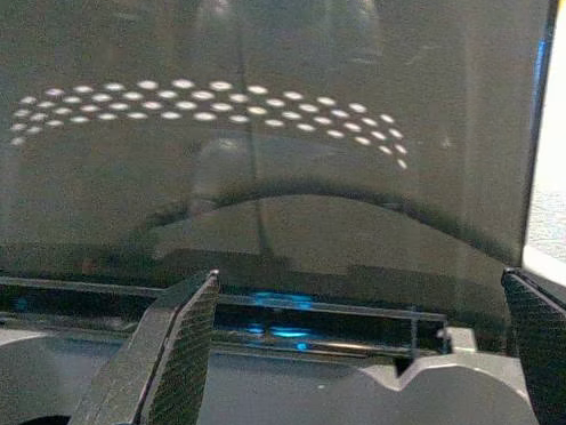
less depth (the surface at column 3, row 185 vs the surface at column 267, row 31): the surface at column 267, row 31
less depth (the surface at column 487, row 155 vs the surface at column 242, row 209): the surface at column 487, row 155
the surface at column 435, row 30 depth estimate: 269 mm
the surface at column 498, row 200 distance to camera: 273 mm
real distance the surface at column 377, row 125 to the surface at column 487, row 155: 69 mm
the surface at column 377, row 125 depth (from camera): 287 mm
